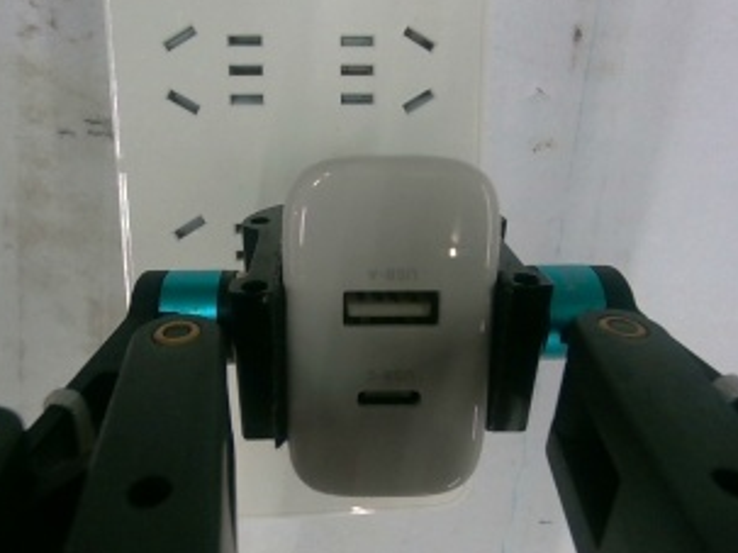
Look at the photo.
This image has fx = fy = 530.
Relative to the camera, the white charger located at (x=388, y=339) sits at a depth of 6.5 cm.
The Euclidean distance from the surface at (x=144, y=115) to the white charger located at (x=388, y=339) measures 8.6 cm.
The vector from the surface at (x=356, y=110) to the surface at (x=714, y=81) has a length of 11.6 cm.
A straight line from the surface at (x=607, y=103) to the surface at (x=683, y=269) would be 5.8 cm long.
